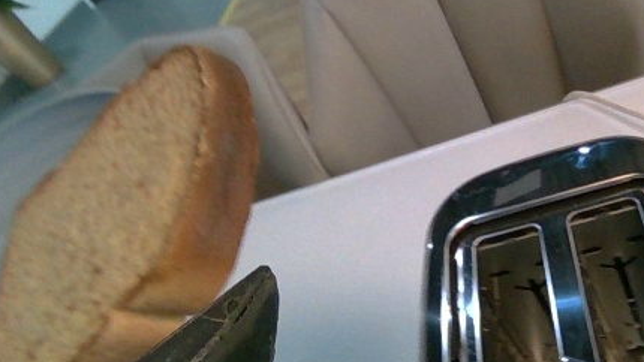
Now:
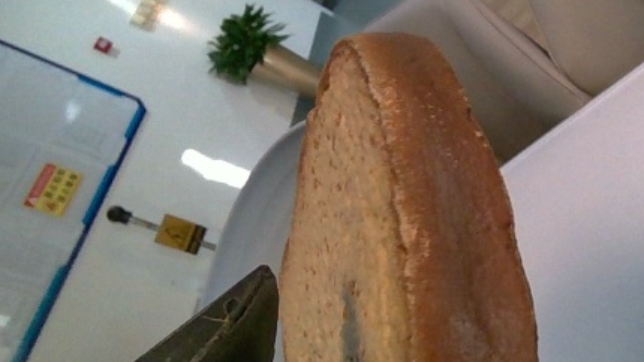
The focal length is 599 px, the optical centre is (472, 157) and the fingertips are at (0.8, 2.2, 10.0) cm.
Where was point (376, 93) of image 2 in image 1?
[206, 81]
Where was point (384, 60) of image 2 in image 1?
[213, 64]
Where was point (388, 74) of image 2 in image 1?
[215, 74]
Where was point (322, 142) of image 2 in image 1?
[138, 101]
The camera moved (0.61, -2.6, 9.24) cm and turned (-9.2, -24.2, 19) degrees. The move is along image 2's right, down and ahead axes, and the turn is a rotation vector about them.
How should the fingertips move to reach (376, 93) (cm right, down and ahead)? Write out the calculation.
Match in image 1: (206, 81)
Lens distortion: small
Without the rotation = (206, 81) rotated by (9.2, 24.2, -19) degrees = (444, 38)
Parallax in x = 444 - 376 = 68 px
Pixels from centre = 444 - 472 = -28 px
Depth = (focal length * move right - pixels from centre * move ahead) / parallax = (599 * 0.61 - (-28) * 9.24) / 68 = (365.39 - (-258.72)) / 68 = 624.11 / 68 = 9.2 cm
Right of the camera = (x - centre x) * depth / focal length = (376 - 472) * 9.2 / 599 = -1.5 cm
Down from the camera = (y - centre y) * depth / focal length = (93 - 157) * 9.2 / 599 = -1.0 cm
Offset = (right, down, depth) - fingertips = (-1.5, -1.0, 9.2) - (0.8, 2.2, 10.0) = (-2.3, -3.2, -0.8) cm
Between the fingers? no
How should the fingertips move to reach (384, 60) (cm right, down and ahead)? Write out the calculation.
Match in image 1: (213, 64)
Lens distortion: small
Without the rotation = (213, 64) rotated by (9.2, 24.2, -19) degrees = (444, 21)
Parallax in x = 444 - 384 = 60 px
Pixels from centre = 444 - 472 = -28 px
Depth = (focal length * move right - pixels from centre * move ahead) / parallax = (599 * 0.61 - (-28) * 9.24) / 60 = (365.39 - (-258.72)) / 60 = 624.11 / 60 = 10.4 cm
Right of the camera = (x - centre x) * depth / focal length = (384 - 472) * 10.4 / 599 = -1.5 cm
Down from the camera = (y - centre y) * depth / focal length = (60 - 157) * 10.4 / 599 = -1.7 cm
Offset = (right, down, depth) - fingertips = (-1.5, -1.7, 10.4) - (0.8, 2.2, 10.0) = (-2.3, -3.9, 0.4) cm
Between the fingers? no
